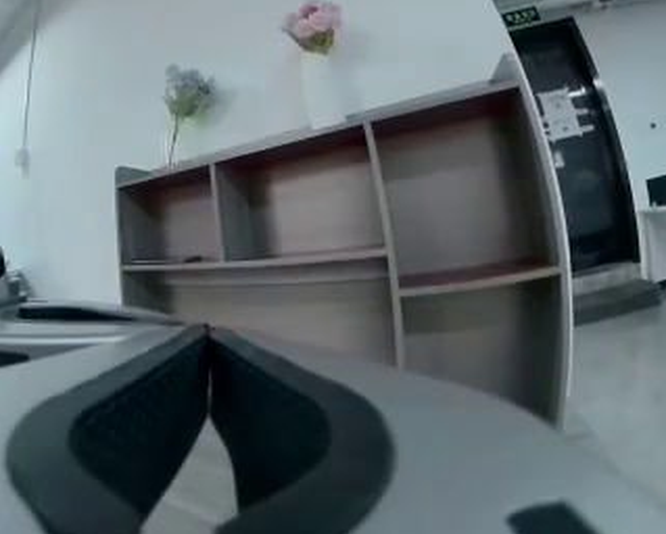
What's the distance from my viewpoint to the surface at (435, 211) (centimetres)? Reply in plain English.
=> Along the camera's viewing axis, the surface at (435, 211) is 60.7 centimetres out.
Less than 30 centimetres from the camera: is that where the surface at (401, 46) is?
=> nope
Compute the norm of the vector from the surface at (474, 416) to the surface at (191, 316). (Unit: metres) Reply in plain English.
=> The surface at (474, 416) and the surface at (191, 316) are 0.813 metres apart.
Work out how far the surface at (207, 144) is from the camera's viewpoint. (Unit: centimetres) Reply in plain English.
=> The surface at (207, 144) is at a depth of 72.3 centimetres.
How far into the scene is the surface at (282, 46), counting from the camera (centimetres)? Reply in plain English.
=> In this image, the depth of the surface at (282, 46) is roughly 63.4 centimetres.
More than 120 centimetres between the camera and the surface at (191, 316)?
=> nope
